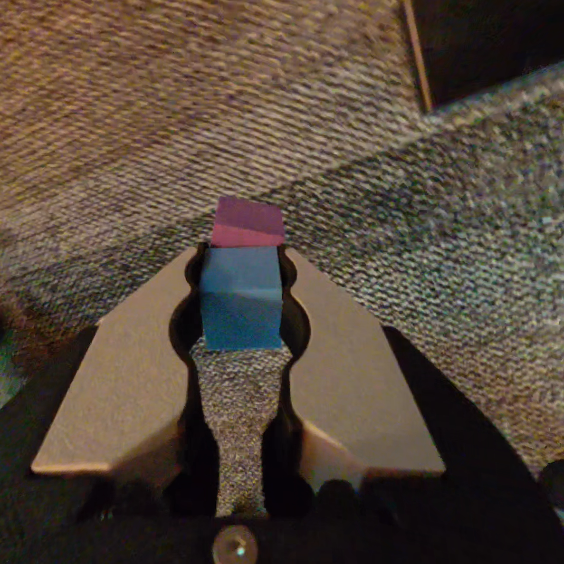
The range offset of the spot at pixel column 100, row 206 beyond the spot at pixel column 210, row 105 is 5.4 centimetres.
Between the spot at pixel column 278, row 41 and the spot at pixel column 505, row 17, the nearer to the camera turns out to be the spot at pixel column 505, row 17.
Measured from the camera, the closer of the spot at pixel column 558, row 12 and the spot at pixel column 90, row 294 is the spot at pixel column 558, row 12.
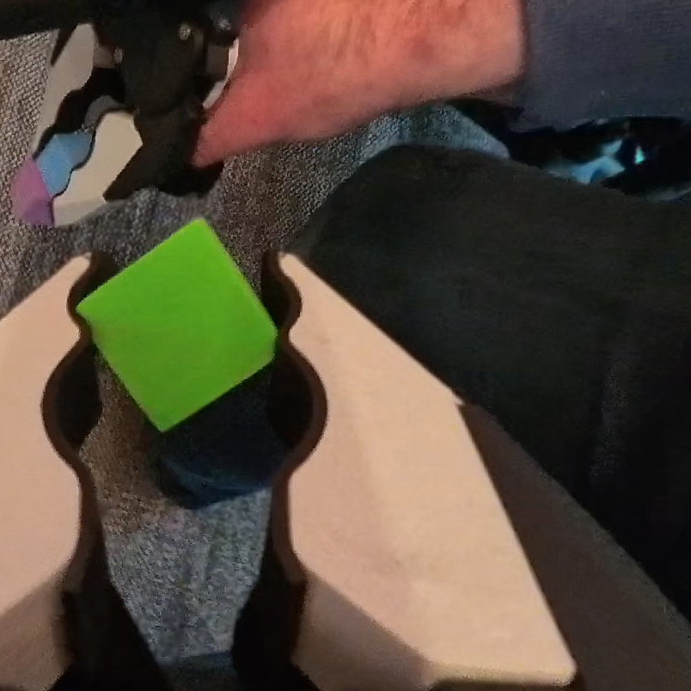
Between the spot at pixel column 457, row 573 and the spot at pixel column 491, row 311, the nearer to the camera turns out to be the spot at pixel column 457, row 573.
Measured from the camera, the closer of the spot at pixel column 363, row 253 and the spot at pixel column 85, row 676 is the spot at pixel column 85, row 676.
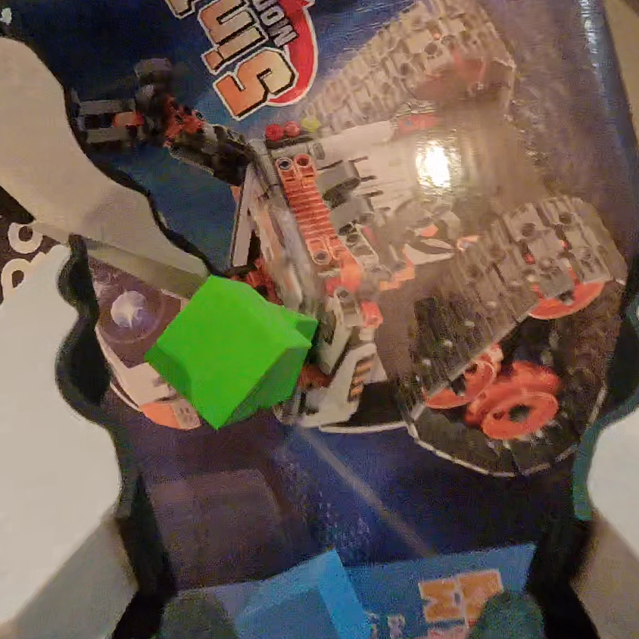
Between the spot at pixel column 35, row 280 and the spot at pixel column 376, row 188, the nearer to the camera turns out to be the spot at pixel column 35, row 280.
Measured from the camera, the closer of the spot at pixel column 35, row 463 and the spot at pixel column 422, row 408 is the spot at pixel column 35, row 463.
